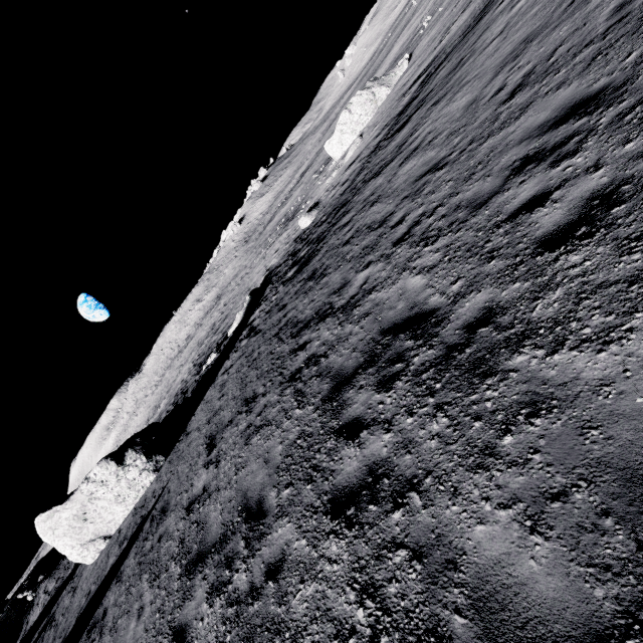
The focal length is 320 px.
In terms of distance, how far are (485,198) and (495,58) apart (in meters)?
7.54

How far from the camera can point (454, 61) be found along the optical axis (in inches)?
552

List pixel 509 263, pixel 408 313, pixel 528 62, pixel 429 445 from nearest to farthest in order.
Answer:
1. pixel 429 445
2. pixel 509 263
3. pixel 408 313
4. pixel 528 62

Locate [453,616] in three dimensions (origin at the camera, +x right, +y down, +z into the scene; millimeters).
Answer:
(970, 2164, 2359)

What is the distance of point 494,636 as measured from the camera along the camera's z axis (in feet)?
6.95

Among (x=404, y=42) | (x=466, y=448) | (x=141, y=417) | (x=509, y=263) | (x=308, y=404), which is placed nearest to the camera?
(x=466, y=448)

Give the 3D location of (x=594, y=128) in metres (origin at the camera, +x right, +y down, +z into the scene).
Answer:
(3.76, -2.67, 4.44)

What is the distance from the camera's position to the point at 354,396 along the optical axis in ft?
17.2

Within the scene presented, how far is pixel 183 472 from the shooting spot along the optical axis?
33.9 feet

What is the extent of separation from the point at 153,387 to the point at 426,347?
7765cm

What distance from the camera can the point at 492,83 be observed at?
884cm

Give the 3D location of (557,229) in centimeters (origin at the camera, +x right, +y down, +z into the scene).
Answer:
(286, -112, 391)

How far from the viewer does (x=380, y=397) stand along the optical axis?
4.68 m

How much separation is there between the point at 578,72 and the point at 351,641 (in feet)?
28.8

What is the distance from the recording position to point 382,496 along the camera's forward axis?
11.6 feet

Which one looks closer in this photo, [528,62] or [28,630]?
[528,62]

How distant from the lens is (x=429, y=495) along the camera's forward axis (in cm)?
311

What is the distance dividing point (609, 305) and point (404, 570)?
2973 millimetres

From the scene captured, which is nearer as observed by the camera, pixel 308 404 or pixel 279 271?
pixel 308 404

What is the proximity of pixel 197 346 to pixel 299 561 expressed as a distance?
4726cm

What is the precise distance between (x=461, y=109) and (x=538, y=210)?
293 inches

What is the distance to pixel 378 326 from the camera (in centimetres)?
607

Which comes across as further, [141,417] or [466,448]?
[141,417]
